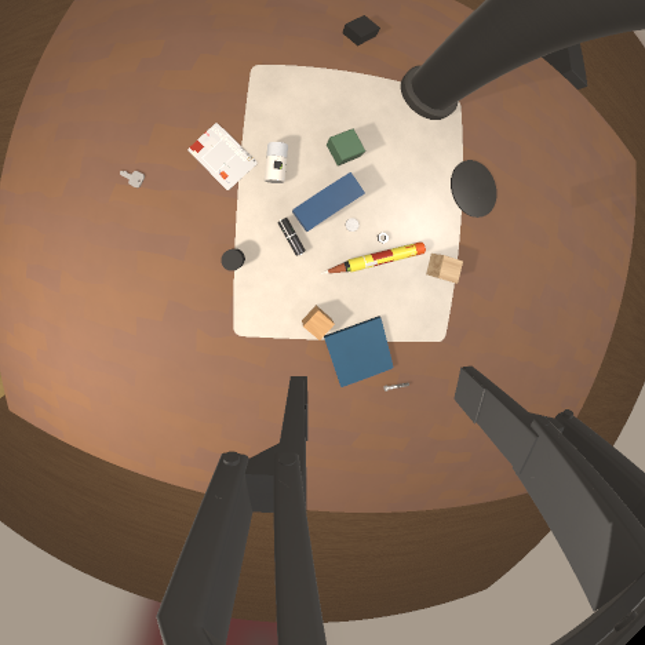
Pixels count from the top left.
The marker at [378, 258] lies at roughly 15 inches from the camera.
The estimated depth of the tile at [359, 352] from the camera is 16 inches.
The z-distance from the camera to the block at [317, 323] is 15 inches.
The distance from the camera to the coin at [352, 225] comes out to 14 inches.
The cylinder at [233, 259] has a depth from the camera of 13 inches.
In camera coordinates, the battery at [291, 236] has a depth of 14 inches.
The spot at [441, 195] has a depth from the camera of 15 inches.
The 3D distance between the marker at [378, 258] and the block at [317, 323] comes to 5 inches.
